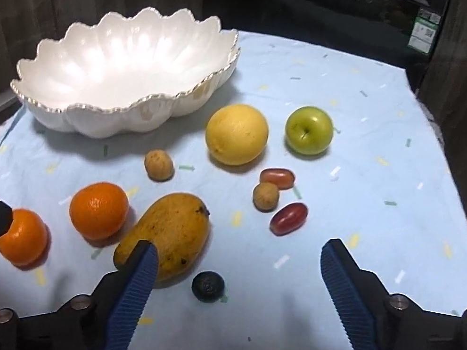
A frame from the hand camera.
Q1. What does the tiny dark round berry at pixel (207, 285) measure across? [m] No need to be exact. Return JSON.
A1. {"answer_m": 0.02}

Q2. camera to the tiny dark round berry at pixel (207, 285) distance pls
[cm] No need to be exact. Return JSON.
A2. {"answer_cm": 18}

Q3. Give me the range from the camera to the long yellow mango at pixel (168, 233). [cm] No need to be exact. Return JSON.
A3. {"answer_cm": 18}

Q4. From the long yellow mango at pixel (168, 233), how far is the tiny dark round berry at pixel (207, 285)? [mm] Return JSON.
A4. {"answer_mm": 42}

